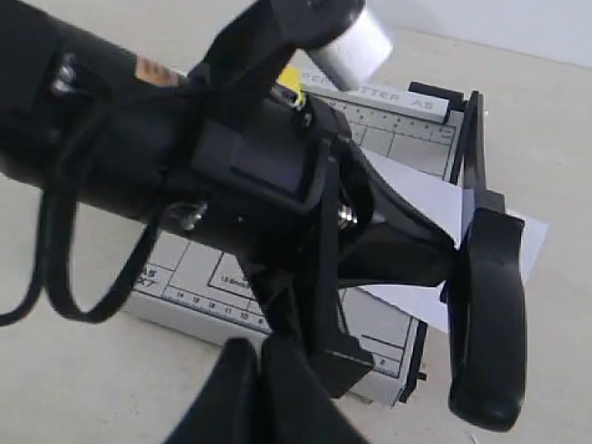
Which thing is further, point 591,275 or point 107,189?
point 591,275

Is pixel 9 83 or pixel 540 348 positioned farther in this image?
pixel 540 348

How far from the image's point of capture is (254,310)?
35.5 cm

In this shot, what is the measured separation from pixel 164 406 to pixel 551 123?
37.2 cm

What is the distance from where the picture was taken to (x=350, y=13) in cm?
16.6

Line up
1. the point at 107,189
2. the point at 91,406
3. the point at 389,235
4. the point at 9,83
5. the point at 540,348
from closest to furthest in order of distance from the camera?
the point at 9,83 → the point at 107,189 → the point at 389,235 → the point at 91,406 → the point at 540,348

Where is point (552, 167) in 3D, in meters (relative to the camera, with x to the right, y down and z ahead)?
(0.194, -0.042, 0.482)

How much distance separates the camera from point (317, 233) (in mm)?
207

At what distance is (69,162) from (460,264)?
0.502 feet

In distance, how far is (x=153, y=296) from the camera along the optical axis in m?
0.358

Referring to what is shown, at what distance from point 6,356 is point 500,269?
0.296m

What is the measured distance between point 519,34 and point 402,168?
0.218m

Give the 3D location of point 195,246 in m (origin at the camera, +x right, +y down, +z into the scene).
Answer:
(-0.063, 0.016, 0.380)

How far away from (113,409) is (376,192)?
0.218 metres

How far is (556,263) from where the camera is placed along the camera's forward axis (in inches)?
16.86

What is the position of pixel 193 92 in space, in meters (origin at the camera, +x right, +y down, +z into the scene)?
(-0.032, -0.041, 0.192)

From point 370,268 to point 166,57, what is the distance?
381mm

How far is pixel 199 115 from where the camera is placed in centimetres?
19.3

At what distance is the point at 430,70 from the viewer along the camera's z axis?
550mm

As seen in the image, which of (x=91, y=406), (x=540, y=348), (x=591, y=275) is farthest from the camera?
(x=591, y=275)

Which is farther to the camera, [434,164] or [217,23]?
[217,23]

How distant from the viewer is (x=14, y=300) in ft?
1.291

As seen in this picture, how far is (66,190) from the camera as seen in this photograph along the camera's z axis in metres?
0.180
